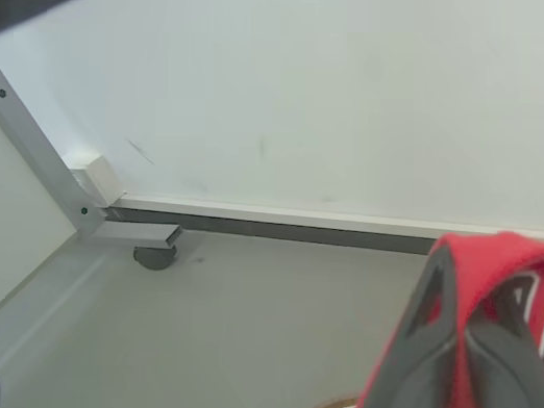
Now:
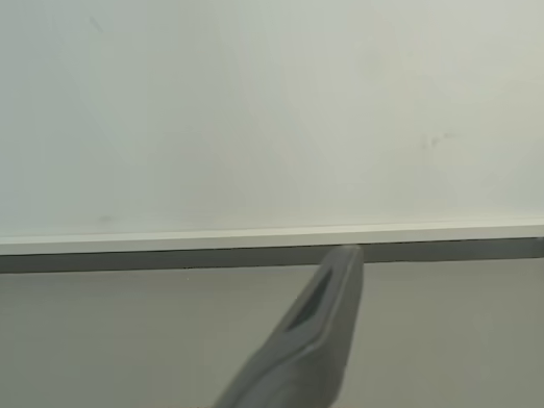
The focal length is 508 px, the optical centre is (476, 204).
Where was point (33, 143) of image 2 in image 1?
[278, 128]
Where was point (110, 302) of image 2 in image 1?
[322, 273]
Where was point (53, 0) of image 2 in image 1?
[314, 7]
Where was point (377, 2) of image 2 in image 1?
out of view
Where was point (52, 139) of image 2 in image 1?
[294, 127]
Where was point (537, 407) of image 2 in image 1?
out of view
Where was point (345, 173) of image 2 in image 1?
out of view
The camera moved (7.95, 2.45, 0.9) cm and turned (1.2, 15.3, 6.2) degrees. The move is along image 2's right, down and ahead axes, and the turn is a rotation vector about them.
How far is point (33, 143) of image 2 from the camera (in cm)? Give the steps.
Match in image 1: (278, 128)
Lens distortion: too large to triangulate
Depth ≈ 60.7 cm
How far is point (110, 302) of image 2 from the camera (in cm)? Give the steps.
Match in image 1: (322, 273)
Lens distortion: too large to triangulate
Depth ≈ 69.1 cm
